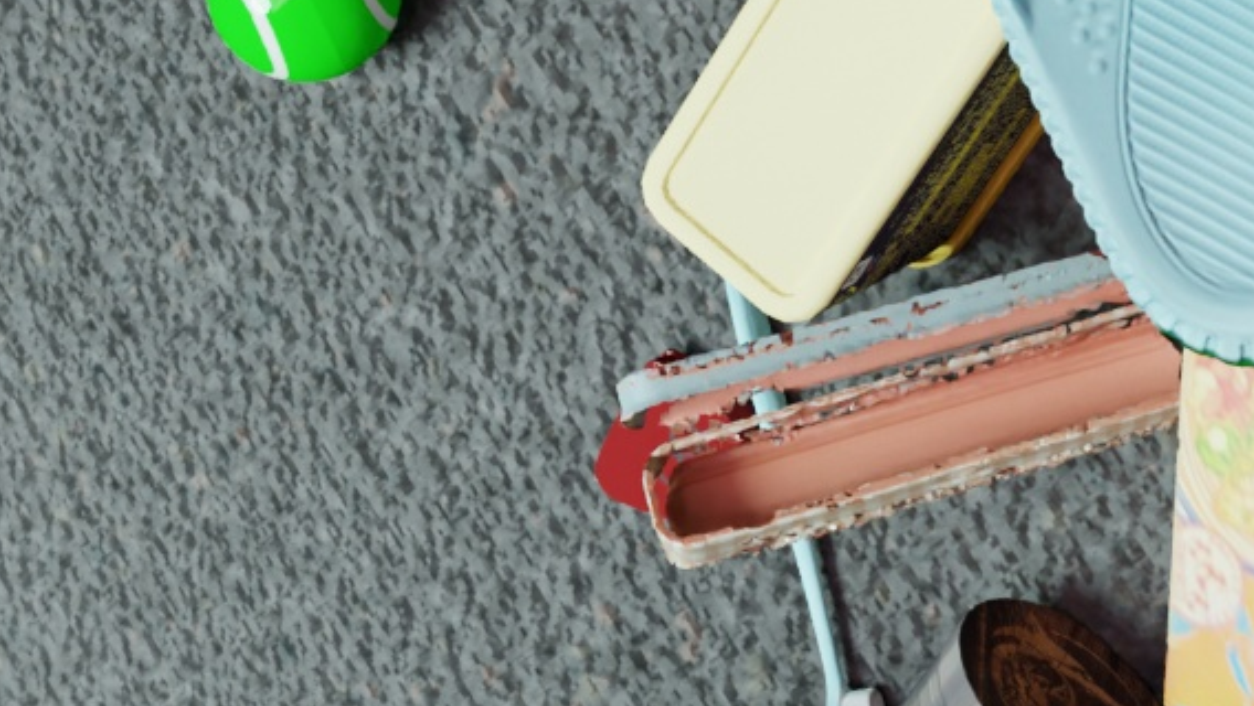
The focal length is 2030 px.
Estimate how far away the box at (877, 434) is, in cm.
59.3
